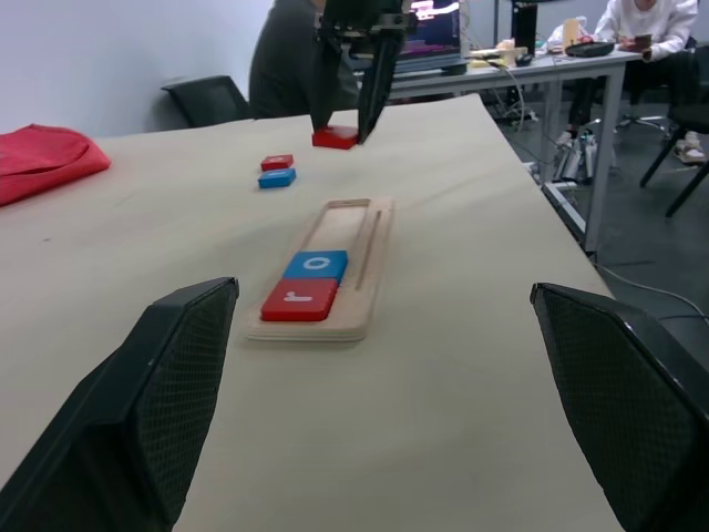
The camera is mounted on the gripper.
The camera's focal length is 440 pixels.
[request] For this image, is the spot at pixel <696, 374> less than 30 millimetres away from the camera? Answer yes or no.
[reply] no
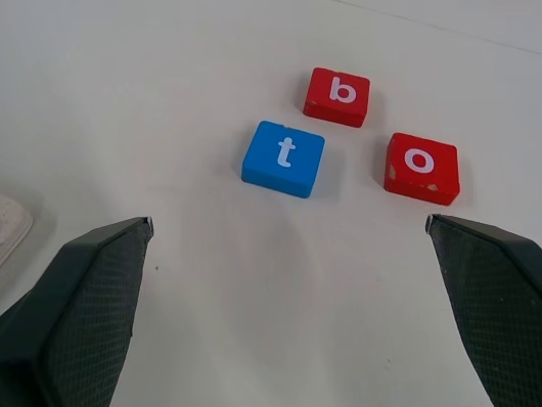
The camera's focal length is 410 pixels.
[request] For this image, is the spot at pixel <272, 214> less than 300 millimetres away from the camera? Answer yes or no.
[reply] yes
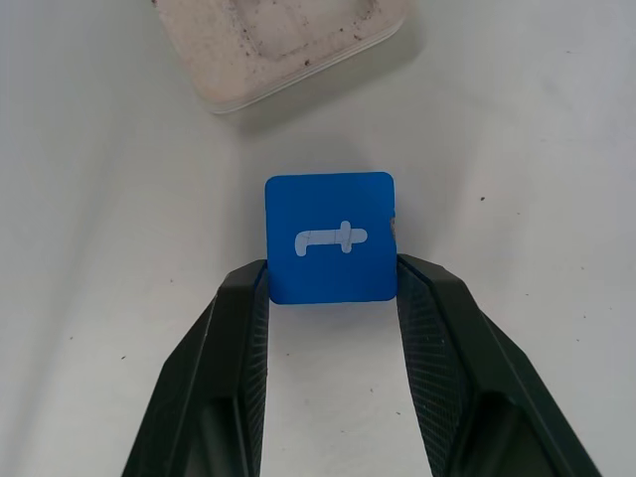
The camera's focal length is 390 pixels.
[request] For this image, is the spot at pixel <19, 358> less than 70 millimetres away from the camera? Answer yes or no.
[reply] no
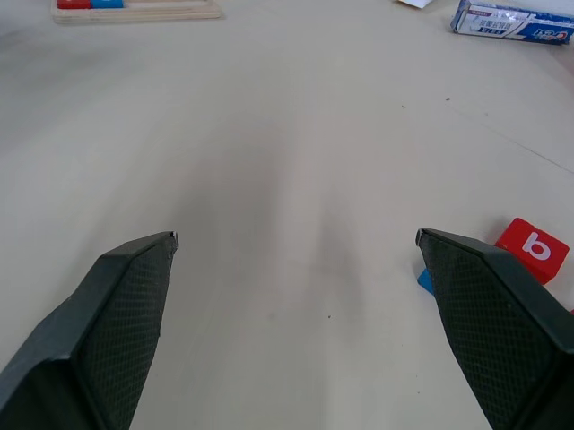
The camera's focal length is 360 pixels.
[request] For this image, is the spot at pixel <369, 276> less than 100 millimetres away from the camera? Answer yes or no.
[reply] no
